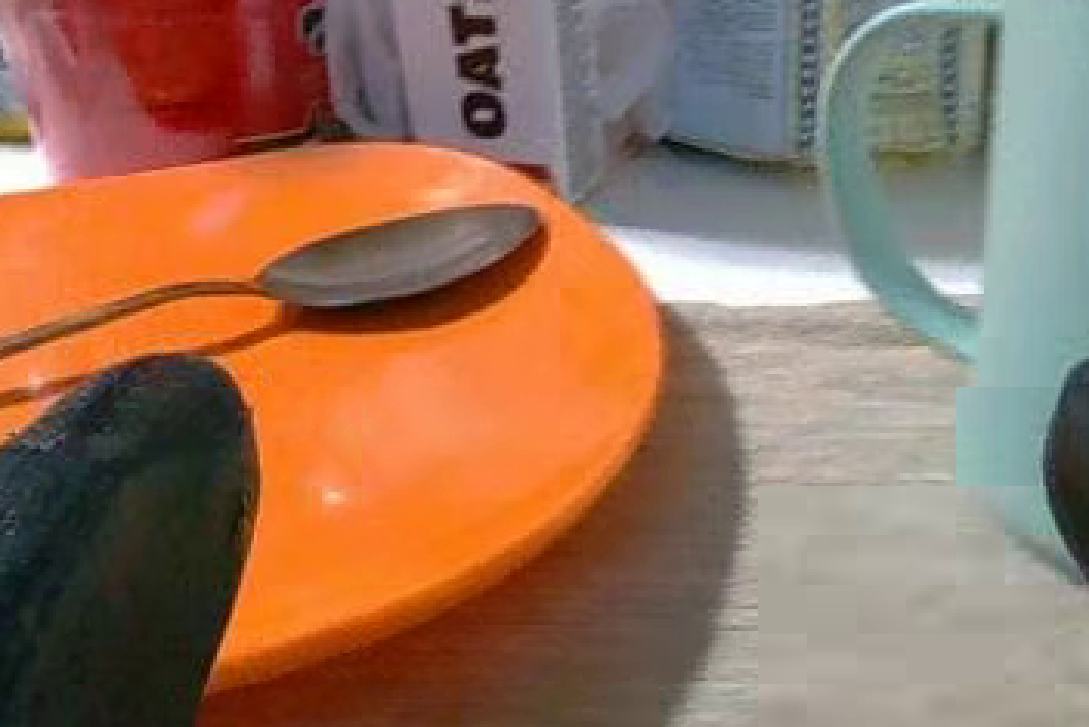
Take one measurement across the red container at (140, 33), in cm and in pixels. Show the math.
True size ≈ 9.1 cm
Edge pixels: (5, 41), (317, 24)
Apparent size = √((317 - 5)² + (41 - 24)²) = 312 px
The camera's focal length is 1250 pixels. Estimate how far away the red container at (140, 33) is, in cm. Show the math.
Distance = focal length · true size / apparent size = 1250 · 9.1 / 312 = 36.5 cm
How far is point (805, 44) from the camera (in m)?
0.337
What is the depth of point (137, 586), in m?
0.075
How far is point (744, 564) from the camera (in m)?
0.166
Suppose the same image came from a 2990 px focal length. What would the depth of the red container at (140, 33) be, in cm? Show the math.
Distance = focal length · true size / apparent size = 2990 · 9.1 / 312 = 87.2 cm
